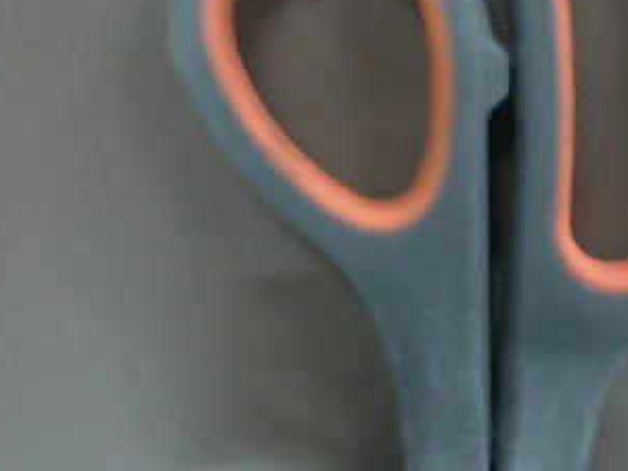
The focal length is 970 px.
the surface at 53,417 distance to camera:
14.8 centimetres
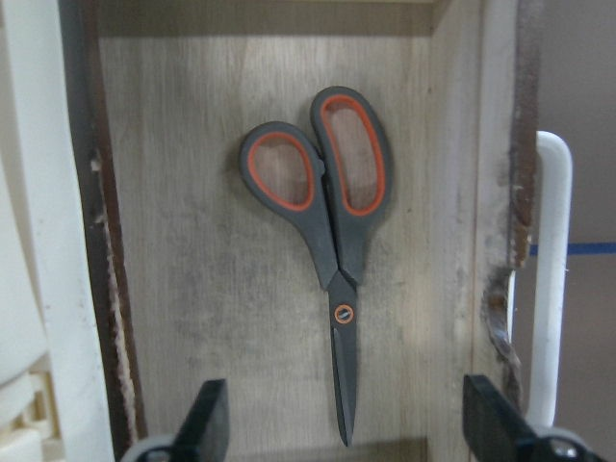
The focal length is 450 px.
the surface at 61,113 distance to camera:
14.3 centimetres
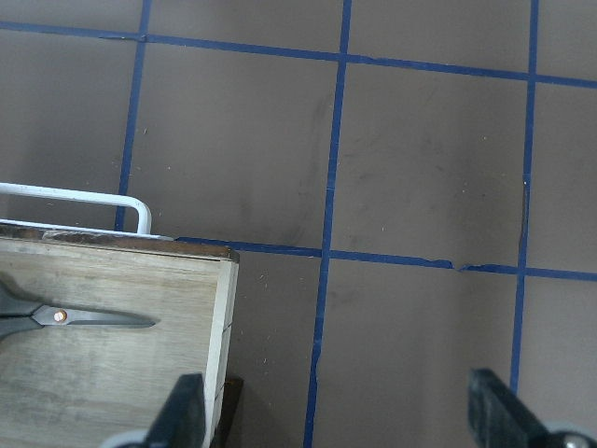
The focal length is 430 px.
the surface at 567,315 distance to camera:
51.9 centimetres
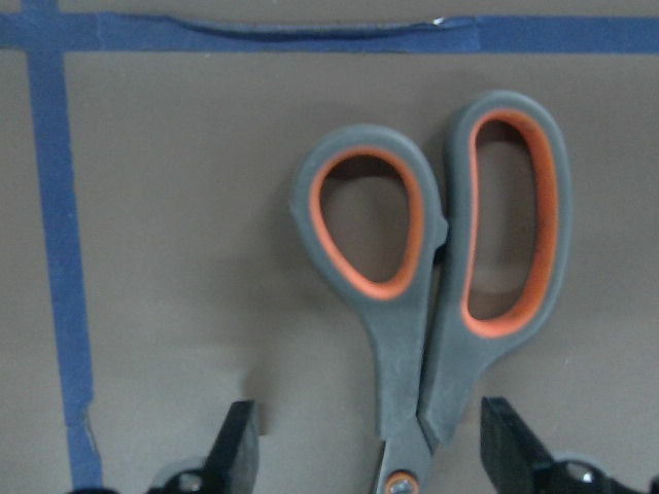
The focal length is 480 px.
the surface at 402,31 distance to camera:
13.1 centimetres
